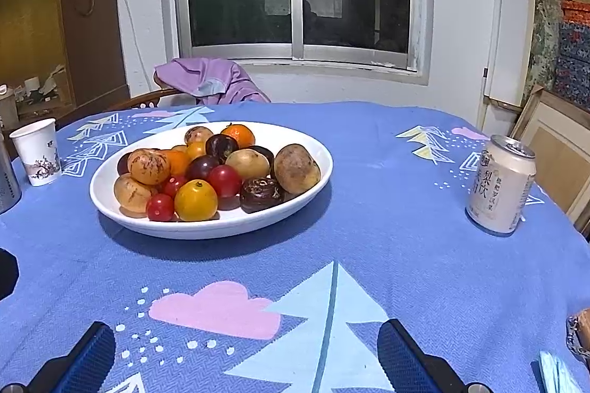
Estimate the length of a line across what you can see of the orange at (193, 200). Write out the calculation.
True size: about 3.7 cm
Opposite edges: (174, 200), (217, 200)
Apparent size = 217 - 174 = 43 px
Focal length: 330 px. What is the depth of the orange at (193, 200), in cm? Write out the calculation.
Distance from the camera = focal length * true size / apparent size = 330 * 3.7 / 43 = 28.4 cm
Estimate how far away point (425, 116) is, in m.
0.54
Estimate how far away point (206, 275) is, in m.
0.25
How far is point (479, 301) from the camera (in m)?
0.21
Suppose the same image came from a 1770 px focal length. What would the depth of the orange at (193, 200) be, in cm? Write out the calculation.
Distance from the camera = focal length * true size / apparent size = 1770 * 3.7 / 43 = 152.3 cm
